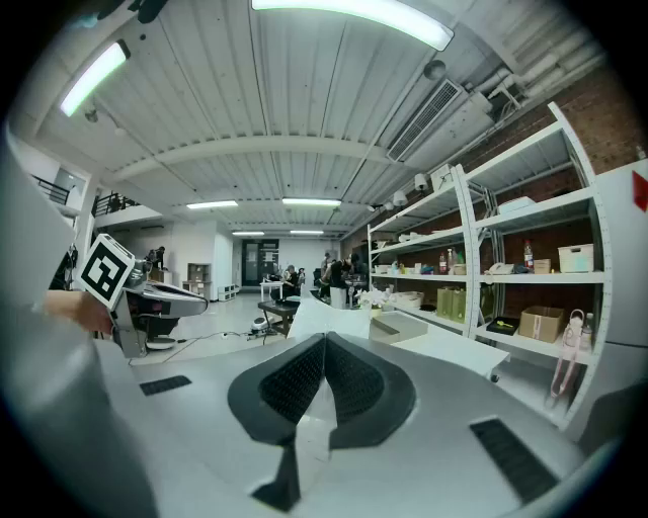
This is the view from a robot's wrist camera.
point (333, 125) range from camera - 1.62 m
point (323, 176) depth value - 2.76 m
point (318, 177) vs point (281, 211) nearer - point (318, 177)
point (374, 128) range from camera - 1.62 m
